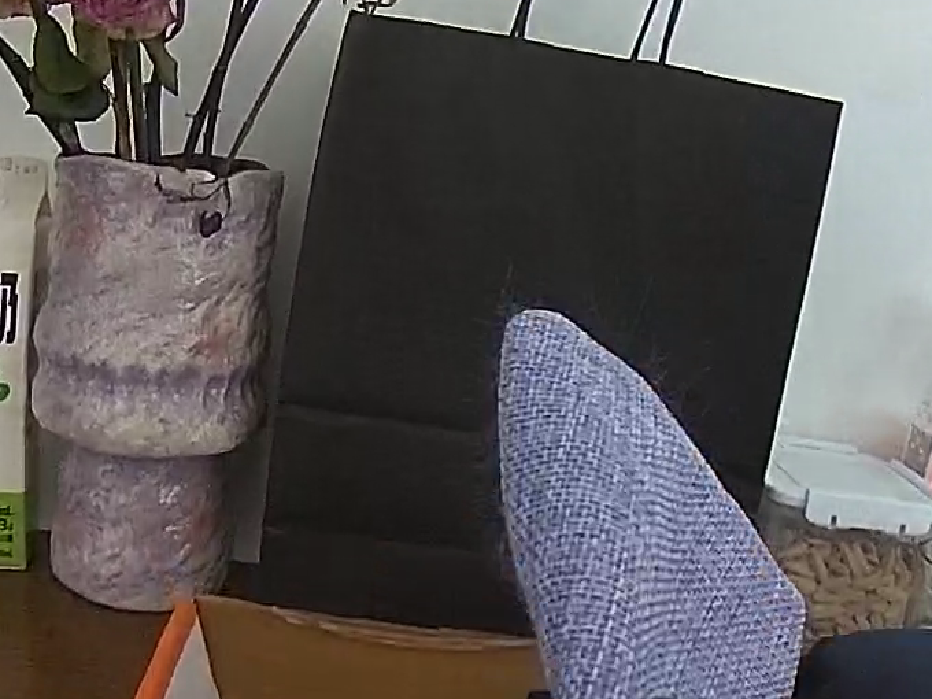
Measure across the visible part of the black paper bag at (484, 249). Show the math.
True span ~ 24.9 cm
Edges: (305, 215), (799, 310)
Apparent span = sqrt((799 - 305)**2 + (310 - 215)**2) = 503 px
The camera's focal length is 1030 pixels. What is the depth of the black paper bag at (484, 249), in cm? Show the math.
Distance from the camera = focal length * true span / apparent span = 1030 * 24.9 / 503 = 51.0 cm
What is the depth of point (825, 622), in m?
0.570
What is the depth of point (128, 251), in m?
0.449
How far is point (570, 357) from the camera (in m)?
0.179
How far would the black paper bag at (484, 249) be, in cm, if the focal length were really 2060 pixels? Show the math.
Distance from the camera = focal length * true span / apparent span = 2060 * 24.9 / 503 = 102.0 cm
